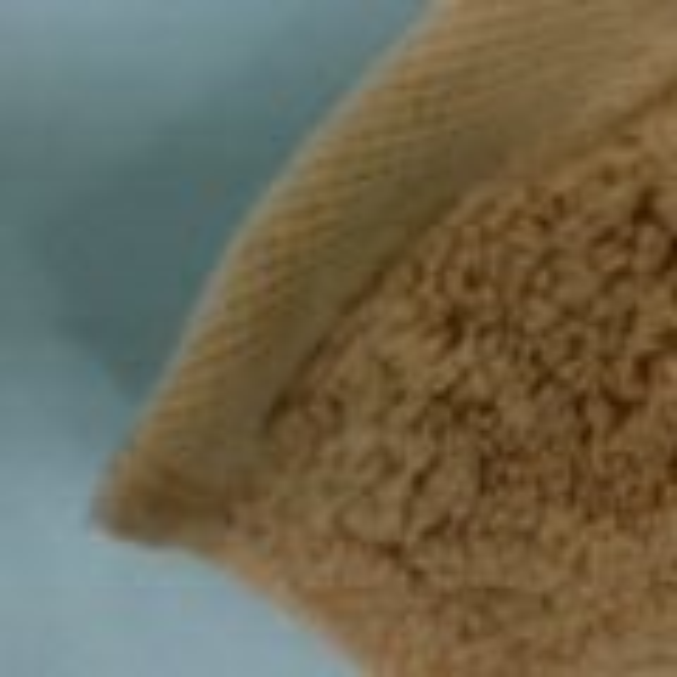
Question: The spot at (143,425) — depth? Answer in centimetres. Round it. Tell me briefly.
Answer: The spot at (143,425) lies at roughly 7 cm from the camera.

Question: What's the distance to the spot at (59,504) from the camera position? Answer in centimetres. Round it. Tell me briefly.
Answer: The distance from the camera to the spot at (59,504) is 9 cm.

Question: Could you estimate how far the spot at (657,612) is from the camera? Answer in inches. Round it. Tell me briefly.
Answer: From where the picture was taken, the spot at (657,612) is about 3 in away.

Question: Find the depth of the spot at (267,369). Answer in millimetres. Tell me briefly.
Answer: From the lens, the spot at (267,369) is about 73 mm away.

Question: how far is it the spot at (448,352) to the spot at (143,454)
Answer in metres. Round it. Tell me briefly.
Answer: Taking depth into account, the spot at (448,352) and the spot at (143,454) are 0.03 m apart.

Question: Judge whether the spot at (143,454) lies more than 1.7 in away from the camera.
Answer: yes

